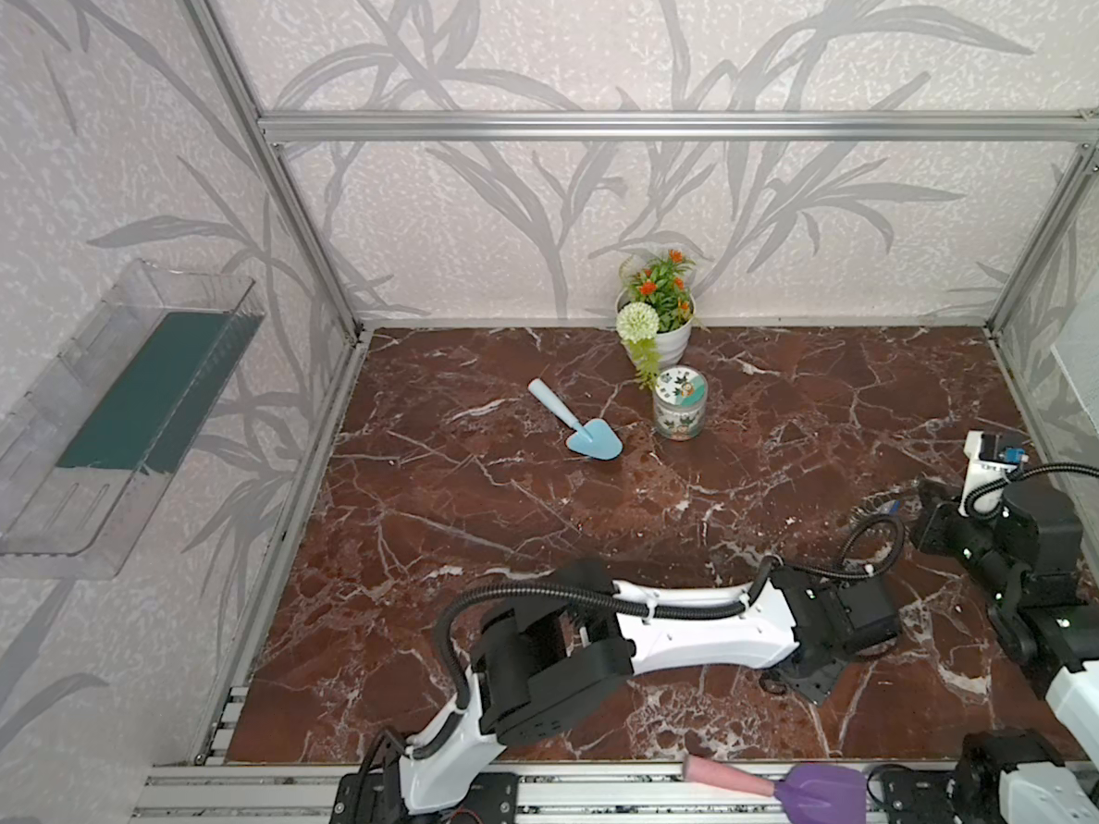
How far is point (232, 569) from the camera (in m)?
0.939
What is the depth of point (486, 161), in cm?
103.6
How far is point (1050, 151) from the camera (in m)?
1.027
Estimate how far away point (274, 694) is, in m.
0.840
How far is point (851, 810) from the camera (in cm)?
75.4
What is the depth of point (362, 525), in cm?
98.4
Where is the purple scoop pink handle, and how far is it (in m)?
(829, 801), 0.751 m
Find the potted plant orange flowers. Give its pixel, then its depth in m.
(656, 308), 1.060 m
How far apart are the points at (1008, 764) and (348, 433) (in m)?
0.979
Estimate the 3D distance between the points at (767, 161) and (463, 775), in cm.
88.8
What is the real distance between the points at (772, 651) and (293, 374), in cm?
90.0
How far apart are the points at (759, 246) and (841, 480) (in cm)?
42.0
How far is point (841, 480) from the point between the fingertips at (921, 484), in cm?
22.2
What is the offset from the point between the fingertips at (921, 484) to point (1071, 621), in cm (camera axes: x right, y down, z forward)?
2.7, 8.0, -24.5
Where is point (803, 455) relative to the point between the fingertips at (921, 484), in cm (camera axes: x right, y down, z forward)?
-8.5, -0.9, 24.8
